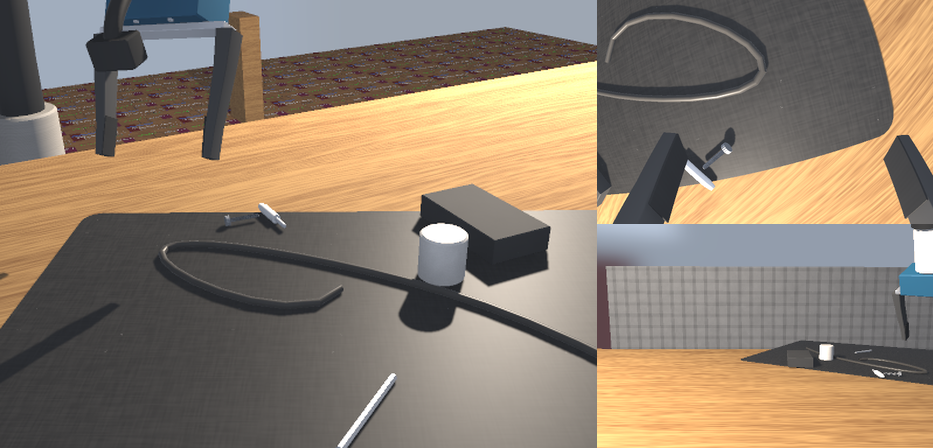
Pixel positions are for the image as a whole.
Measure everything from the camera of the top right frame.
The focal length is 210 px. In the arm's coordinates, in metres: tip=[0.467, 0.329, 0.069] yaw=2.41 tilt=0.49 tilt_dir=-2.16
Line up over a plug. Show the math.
Plug: pixel (699, 175)
Going straight down, the gripper lands at: (789, 115)
Gap right in the picture: about -0.076 m
Gap up in the picture: about -0.056 m
Picture right, in the arm's axes = (cos(yaw), sin(yaw)) = (cos(2.41), sin(2.41)) = (-0.744, 0.668)
Picture up, in the arm's axes = (-sin(yaw), cos(yaw)) = (-0.668, -0.744)
Move = gap right * picture right + gap up * picture up = -0.076 * (-0.744, 0.668) + (-0.056) * (-0.668, -0.744) = (0.094, -0.009) m
Target = tip + move = (0.467, 0.329) + (0.094, -0.009) = (0.561, 0.320) m
Distance to move = sqrt(0.094^2 + (-0.009)^2) = 0.094 m
Lined up already (within 0.02 m)? 0.094 >= 0.02, so no
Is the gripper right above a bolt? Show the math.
Bolt: pixel (725, 149)
Going straight down, the gripper lands at: (789, 115)
Gap right in the picture: about -0.050 m
Gap up in the picture: about -0.027 m
Picture right, in the arm's axes = (cos(yaw), sin(yaw)) = (cos(2.41), sin(2.41)) = (-0.744, 0.668)
Picture up, in the arm's axes = (-sin(yaw), cos(yaw)) = (-0.668, -0.744)
Move = gap right * picture right + gap up * picture up = -0.050 * (-0.744, 0.668) + (-0.027) * (-0.668, -0.744) = (0.055, -0.013) m
Target = tip + move = (0.467, 0.329) + (0.055, -0.013) = (0.522, 0.316) m
Distance to move = sqrt(0.055^2 + (-0.013)^2) = 0.057 m
Lined up (within 0.02 m)? 0.057 >= 0.02, so no
